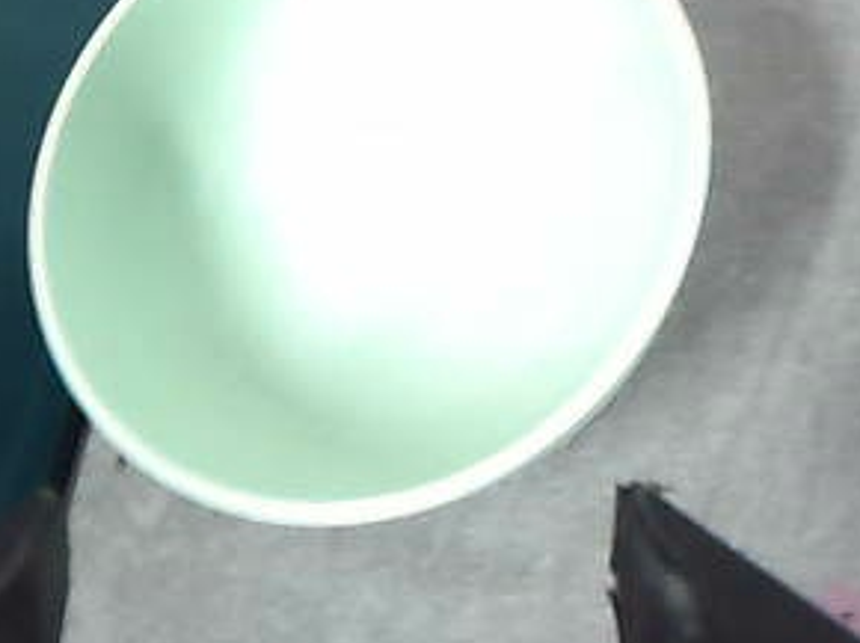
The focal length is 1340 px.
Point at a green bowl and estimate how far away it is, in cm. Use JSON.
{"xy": [372, 185], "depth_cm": 31.8}
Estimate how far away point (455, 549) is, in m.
0.280
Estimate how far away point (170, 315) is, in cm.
29.6
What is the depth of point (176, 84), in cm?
30.9
